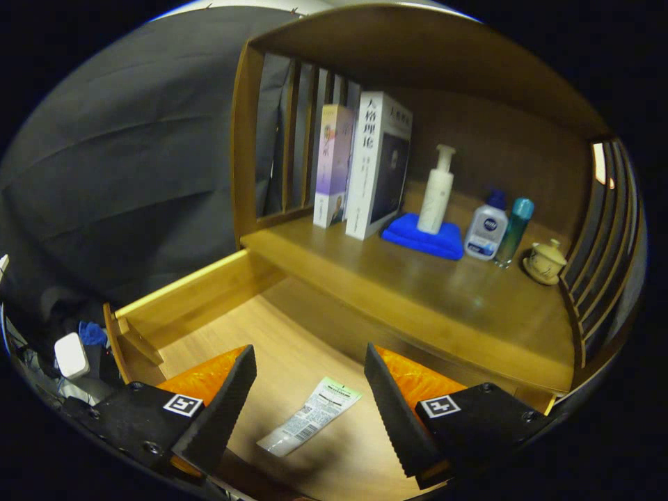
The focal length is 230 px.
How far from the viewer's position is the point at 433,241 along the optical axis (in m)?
0.333

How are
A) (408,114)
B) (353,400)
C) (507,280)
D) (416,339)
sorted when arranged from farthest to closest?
(408,114)
(507,280)
(353,400)
(416,339)

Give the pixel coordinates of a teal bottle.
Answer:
[515, 230]

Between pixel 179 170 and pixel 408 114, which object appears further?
pixel 179 170

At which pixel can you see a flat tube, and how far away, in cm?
[309,415], 18.8 cm

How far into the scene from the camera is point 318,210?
0.381 m

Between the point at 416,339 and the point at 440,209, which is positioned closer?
the point at 416,339

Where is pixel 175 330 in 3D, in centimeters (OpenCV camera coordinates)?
(-22.0, 12.6, 24.3)

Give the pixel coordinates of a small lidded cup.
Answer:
(545, 261)

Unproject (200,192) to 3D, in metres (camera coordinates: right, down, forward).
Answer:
(-0.511, -0.267, 0.752)

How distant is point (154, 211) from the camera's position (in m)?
0.656

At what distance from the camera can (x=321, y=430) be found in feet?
0.574

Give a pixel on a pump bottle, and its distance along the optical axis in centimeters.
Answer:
(438, 188), 34.6 centimeters

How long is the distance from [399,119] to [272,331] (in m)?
0.426

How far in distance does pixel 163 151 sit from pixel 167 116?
0.543 feet

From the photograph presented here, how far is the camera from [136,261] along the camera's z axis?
0.659m

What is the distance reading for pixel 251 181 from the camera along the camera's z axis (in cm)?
30.7

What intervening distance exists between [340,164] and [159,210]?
745mm

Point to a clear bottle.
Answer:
[485, 230]

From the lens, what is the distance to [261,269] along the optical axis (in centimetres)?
35.5

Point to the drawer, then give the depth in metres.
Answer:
[214,305], 0.294 metres

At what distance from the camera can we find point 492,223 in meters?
0.300

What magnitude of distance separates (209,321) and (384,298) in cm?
25.6
